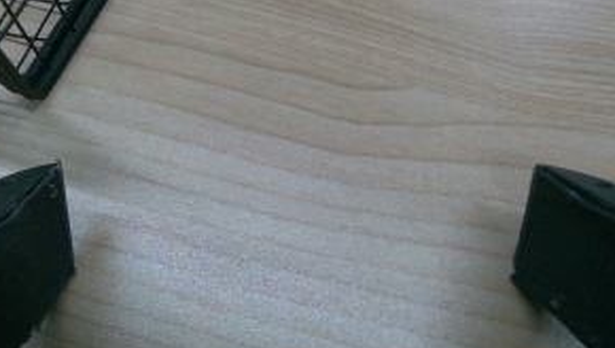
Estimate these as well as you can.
**Distance of the surface at (584, 115) from the lens? In cm, please. Round it.**
12

**Looking at this photo, what's the depth of the surface at (367, 15)? In cm, please. Round it.**
13

**Between the surface at (5, 189) and the surface at (198, 255), which is nearer the lens?**
surface at (5, 189)

**what is distance of the surface at (236, 32) to the camera
In cm, please. Round it.**
12

**Checking: how far is the surface at (437, 183) from my camera right now? In cm, please. Round it.**
11

**What's the distance from my viewpoint to the surface at (401, 338)? In cm, please. Round it.**
9

